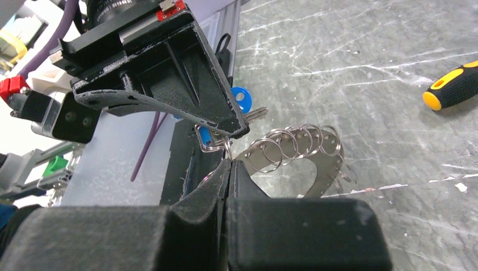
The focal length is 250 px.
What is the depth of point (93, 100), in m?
0.173
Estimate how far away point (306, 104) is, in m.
0.337
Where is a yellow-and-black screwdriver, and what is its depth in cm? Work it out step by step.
Location: (455, 87)
Opposite edges: (447, 74), (461, 102)
Apparent size = √((461 - 447)² + (102 - 74)²) = 31 px
True size ≈ 2.8 cm
Depth = focal length × true size / apparent size = 250 × 2.8 / 31 = 22.6 cm
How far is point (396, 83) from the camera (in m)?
0.280
